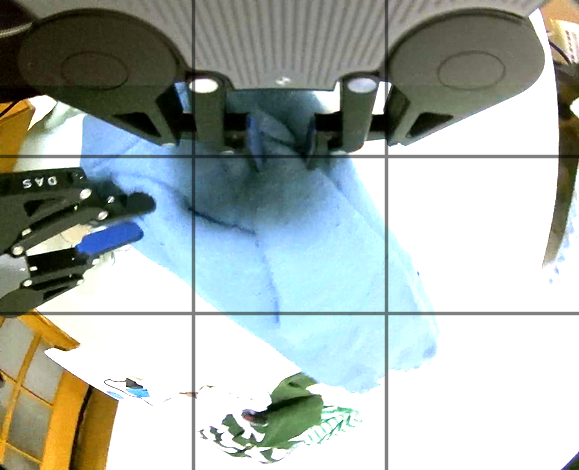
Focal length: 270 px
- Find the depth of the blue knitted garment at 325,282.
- Estimated at 216 mm.
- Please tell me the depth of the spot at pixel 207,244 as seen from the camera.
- Roughly 203 mm.
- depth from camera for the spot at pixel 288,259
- Depth: 201 mm.
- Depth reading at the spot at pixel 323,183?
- About 171 mm.
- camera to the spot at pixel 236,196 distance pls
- About 187 mm.
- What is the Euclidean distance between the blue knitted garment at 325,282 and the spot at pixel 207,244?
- My estimate is 99 mm.
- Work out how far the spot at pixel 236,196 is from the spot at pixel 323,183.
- Somewhere around 62 mm.
